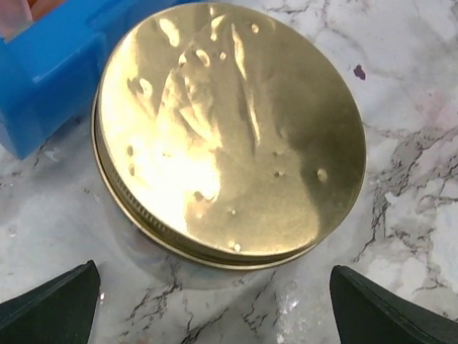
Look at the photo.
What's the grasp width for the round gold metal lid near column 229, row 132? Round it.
~8cm.
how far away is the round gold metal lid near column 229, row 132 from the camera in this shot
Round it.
~11cm.
